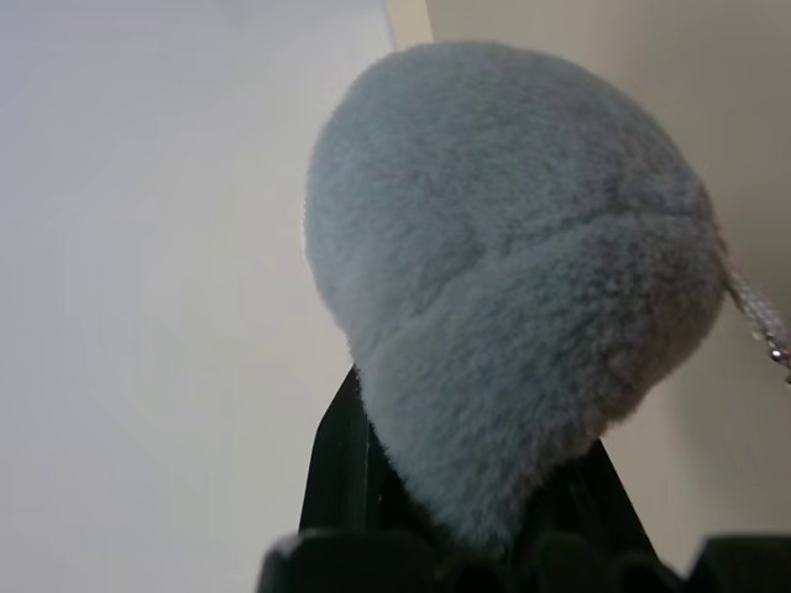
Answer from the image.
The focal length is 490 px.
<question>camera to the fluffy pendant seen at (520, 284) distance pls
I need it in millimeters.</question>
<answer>57 millimeters</answer>
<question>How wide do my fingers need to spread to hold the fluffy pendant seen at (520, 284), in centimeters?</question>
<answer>6.1 centimeters</answer>
